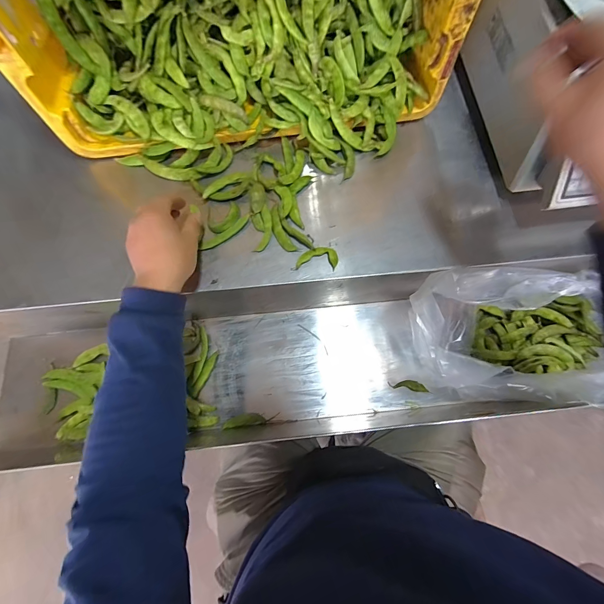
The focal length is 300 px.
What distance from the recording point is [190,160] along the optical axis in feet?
1.595

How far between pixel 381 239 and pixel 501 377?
0.267 m

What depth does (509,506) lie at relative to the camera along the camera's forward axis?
979 millimetres

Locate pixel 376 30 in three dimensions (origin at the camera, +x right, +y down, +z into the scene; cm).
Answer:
(10.9, -39.8, 44.3)

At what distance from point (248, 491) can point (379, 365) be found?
30.7cm

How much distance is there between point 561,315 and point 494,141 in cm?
31.8

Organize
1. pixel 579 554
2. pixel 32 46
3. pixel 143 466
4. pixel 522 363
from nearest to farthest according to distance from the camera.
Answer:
1. pixel 143 466
2. pixel 32 46
3. pixel 522 363
4. pixel 579 554

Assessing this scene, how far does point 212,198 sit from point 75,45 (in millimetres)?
278

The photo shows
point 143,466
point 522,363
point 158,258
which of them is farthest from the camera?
point 522,363

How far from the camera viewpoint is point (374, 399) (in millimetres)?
545

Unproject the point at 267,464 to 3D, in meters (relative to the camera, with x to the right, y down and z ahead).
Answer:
(-0.059, 0.275, 0.513)

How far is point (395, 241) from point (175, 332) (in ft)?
1.105

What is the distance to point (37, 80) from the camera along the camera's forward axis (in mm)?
398

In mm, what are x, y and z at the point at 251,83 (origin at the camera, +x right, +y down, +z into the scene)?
(-80, -344, 477)

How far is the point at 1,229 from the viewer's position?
18.75 inches

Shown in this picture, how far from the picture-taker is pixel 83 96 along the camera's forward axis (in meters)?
0.450

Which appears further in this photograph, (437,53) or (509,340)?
(509,340)

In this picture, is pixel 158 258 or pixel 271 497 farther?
pixel 271 497

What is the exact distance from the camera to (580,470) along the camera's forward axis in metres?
0.991

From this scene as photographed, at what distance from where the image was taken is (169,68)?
471 mm

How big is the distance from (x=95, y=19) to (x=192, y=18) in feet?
0.440

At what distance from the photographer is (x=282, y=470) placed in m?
0.508

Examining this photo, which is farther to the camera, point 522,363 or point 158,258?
point 522,363
